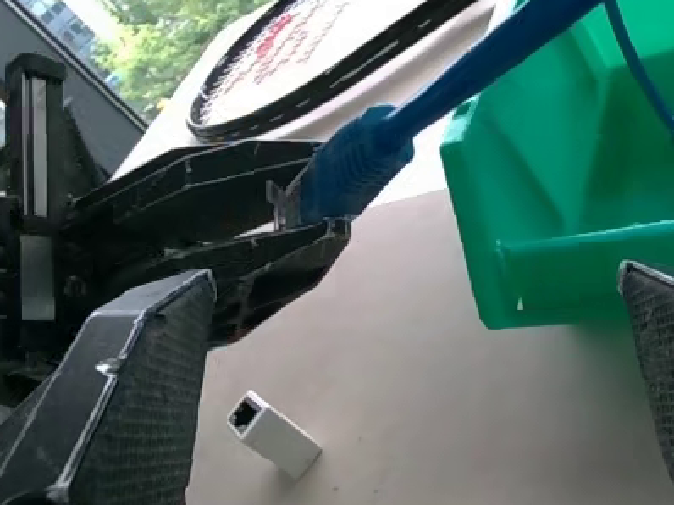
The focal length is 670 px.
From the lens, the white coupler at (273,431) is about 10.4 inches away.
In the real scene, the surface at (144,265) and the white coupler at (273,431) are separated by 4.3 inches, point to point.
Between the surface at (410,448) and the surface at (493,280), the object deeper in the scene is the surface at (410,448).
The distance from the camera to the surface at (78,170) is 8.0 inches.
